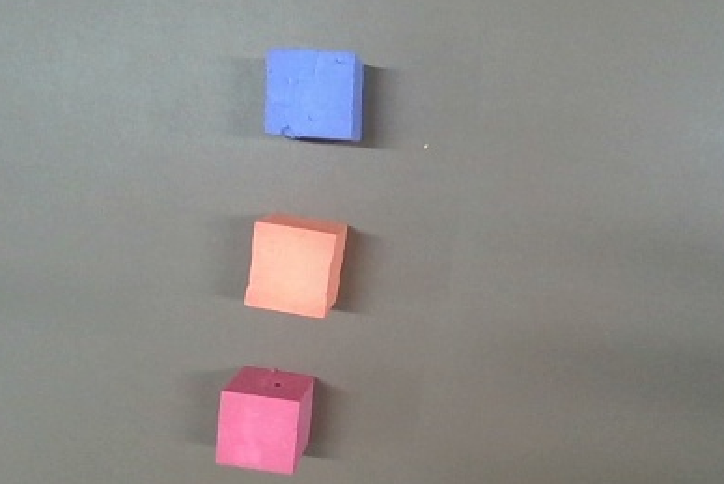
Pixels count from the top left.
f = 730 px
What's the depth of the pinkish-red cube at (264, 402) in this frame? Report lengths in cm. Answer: 53.8 cm
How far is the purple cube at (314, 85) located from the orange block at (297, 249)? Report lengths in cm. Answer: 11.5 cm
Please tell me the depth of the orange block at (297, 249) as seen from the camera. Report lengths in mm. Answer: 516 mm
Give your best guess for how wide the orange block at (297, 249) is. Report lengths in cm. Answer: 6.2 cm
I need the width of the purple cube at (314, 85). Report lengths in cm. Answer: 6.4 cm
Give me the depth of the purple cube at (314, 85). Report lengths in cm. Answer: 49.9 cm
